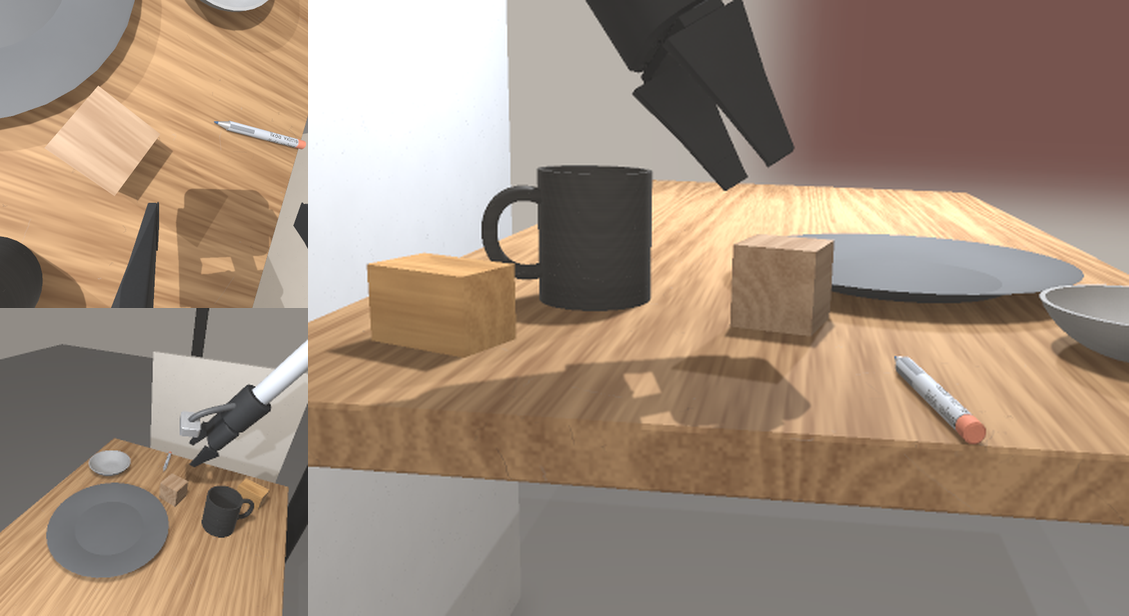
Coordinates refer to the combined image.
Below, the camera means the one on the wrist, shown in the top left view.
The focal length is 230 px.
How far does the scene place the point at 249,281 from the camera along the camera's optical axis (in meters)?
0.211

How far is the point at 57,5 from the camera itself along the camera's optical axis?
0.620 ft

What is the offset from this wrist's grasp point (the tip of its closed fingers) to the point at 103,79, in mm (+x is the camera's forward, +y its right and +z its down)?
(88, -79, -93)

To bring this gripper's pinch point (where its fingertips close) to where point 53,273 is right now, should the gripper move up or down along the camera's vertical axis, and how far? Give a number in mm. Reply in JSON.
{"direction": "down", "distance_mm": 62}

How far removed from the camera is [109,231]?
7.45 inches

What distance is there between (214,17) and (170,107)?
0.104m

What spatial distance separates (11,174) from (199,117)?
16.0cm

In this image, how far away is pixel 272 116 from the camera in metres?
0.227

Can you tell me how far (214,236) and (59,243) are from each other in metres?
0.131

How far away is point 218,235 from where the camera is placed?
0.680ft

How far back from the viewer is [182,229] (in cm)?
20.1

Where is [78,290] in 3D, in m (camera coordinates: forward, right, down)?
(0.182, -0.058, 0.106)

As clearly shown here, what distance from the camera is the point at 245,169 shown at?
0.217 m

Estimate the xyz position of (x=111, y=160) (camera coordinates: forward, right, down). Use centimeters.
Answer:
(14.4, -2.6, 0.4)

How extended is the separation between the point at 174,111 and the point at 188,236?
114 millimetres

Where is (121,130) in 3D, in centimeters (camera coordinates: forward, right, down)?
(14.7, -2.1, -1.5)

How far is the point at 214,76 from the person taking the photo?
0.217 m

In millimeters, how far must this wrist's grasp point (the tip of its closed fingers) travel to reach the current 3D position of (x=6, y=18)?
211

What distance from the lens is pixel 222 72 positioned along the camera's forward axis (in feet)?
0.719

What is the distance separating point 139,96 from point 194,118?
5.4 cm

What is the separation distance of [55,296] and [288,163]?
242 millimetres
